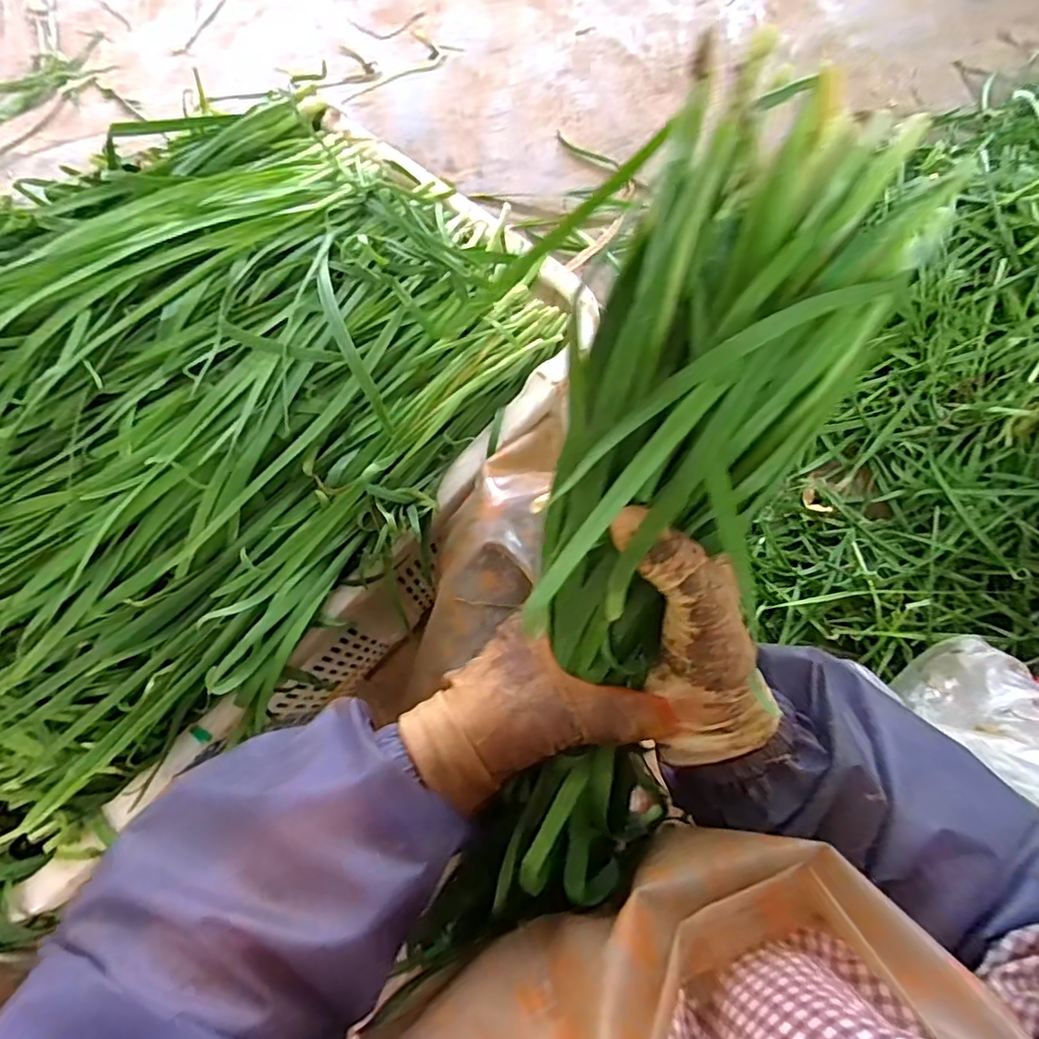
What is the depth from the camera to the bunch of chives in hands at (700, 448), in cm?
25.3
